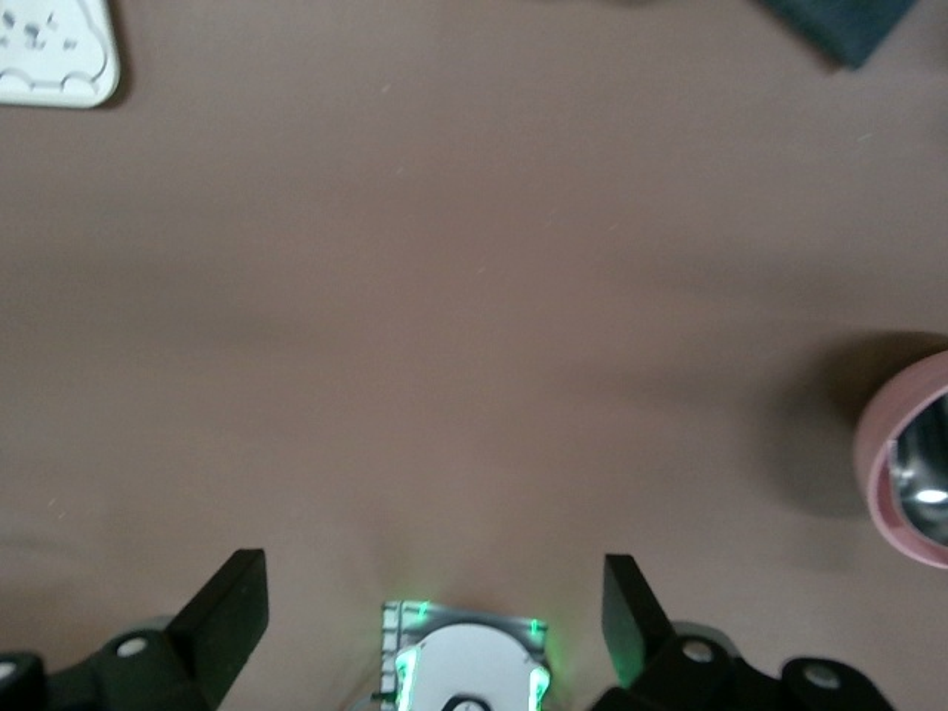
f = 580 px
To be level with the pink bowl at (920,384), the gripper must still advance 268 mm.
Relative to where the gripper currently aims, the pink bowl lies 350 mm to the right and 8 mm up.
